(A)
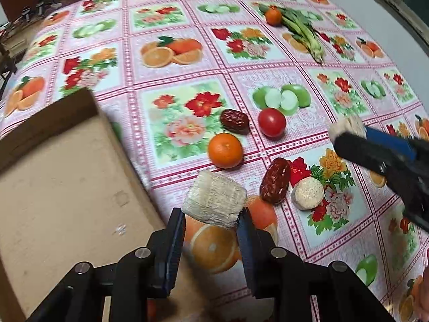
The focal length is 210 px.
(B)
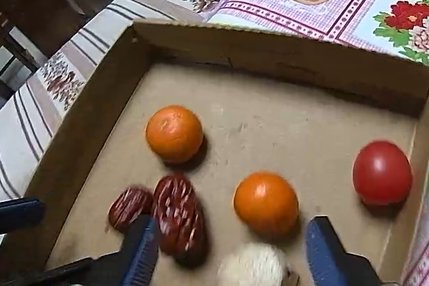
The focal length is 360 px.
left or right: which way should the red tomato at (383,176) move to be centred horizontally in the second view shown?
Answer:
left
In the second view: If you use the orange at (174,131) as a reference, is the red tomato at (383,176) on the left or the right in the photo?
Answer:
right
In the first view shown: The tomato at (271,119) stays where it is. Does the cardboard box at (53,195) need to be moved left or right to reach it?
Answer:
right
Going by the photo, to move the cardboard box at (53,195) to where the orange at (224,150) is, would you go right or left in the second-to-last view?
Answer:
right
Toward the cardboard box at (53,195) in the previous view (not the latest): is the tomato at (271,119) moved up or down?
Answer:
down
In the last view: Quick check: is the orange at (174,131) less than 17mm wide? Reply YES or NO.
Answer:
NO
